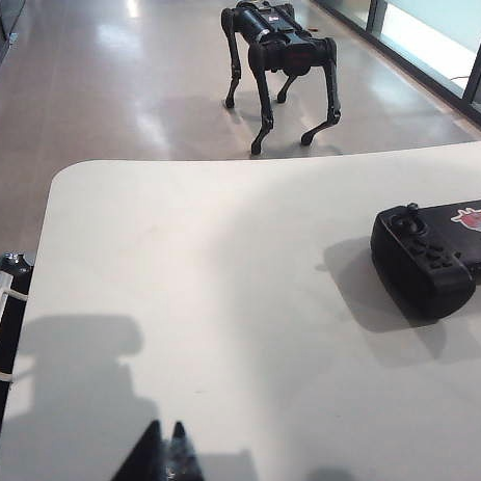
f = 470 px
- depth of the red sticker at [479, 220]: 17 in.
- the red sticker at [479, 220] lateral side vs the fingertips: Right.
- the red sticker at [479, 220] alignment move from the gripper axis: Right by 10 in, down by 4 in.
